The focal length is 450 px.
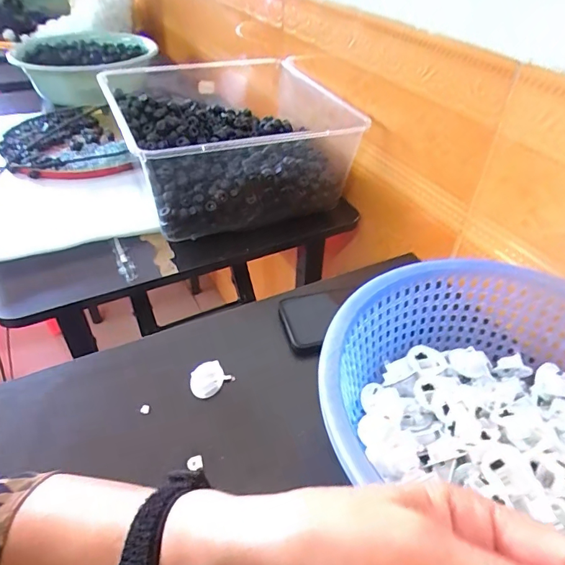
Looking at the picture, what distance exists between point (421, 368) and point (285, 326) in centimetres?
14.2

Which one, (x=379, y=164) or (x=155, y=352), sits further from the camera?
(x=379, y=164)

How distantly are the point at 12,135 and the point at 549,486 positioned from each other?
87.1cm

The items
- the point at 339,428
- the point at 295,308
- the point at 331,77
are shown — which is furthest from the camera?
the point at 331,77

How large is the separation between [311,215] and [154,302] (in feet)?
0.926

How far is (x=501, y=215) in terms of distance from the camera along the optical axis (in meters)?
0.468

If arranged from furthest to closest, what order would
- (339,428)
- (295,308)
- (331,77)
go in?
(331,77) > (295,308) > (339,428)

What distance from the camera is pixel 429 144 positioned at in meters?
0.541

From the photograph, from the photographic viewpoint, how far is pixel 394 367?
0.419 metres

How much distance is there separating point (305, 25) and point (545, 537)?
27.51 inches

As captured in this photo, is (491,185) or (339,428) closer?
(339,428)

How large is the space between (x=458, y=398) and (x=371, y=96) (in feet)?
1.370

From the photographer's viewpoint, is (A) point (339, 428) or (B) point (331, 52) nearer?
(A) point (339, 428)

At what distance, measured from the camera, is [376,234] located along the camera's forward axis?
2.241ft

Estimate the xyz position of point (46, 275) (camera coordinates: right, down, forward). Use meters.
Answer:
(-0.292, -0.009, 0.553)

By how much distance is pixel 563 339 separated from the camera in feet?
1.335

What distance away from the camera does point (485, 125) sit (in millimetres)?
452

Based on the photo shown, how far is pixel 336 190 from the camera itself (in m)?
0.633

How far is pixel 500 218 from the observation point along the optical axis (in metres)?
0.471

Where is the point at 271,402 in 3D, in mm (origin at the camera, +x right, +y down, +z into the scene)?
(-12, 120, 451)

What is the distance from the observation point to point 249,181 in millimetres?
565

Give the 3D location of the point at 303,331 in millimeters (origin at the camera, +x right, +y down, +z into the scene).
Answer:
(22, 51, 468)
